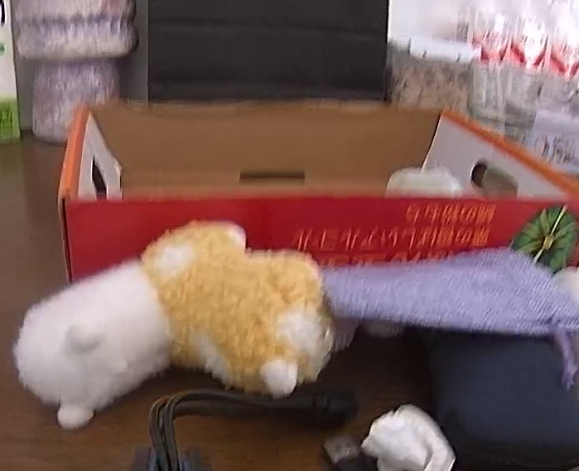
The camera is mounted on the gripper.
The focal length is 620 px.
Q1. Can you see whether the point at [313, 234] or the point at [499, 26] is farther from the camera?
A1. the point at [499, 26]

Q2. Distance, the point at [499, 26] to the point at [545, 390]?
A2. 596 millimeters

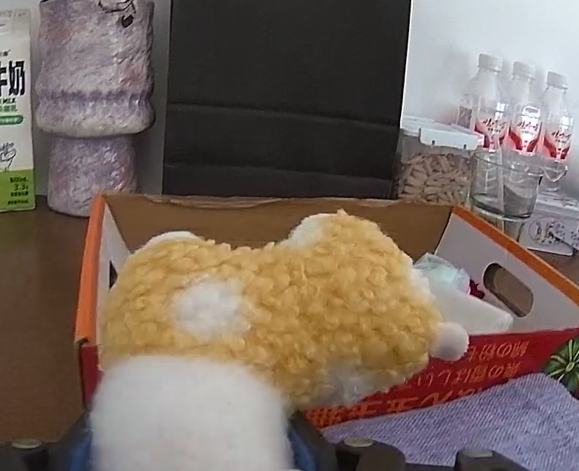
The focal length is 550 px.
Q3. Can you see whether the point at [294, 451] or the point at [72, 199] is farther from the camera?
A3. the point at [72, 199]

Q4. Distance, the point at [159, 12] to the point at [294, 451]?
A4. 582 millimeters

